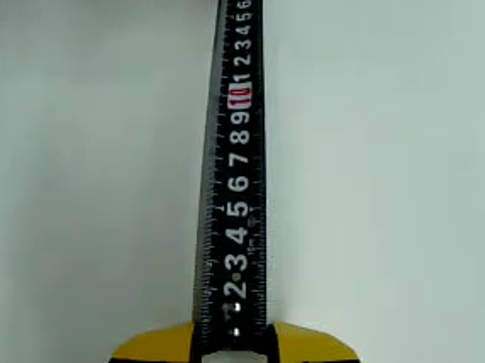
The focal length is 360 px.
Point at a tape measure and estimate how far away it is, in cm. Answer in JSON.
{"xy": [231, 262], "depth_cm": 12.2}
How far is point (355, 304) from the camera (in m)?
0.130
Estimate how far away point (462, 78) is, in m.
0.177
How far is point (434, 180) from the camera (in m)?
0.152
